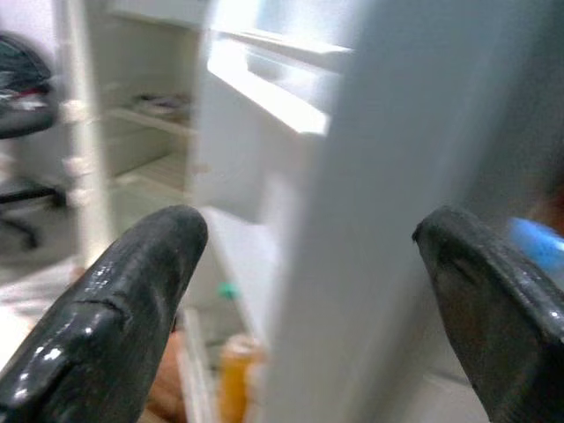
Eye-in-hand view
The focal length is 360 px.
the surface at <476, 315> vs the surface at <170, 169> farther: The surface at <170, 169>
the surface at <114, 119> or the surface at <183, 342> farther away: The surface at <114, 119>
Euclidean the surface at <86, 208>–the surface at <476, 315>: 897 mm
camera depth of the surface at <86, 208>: 823 mm
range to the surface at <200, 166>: 495 mm
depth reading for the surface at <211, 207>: 510 mm
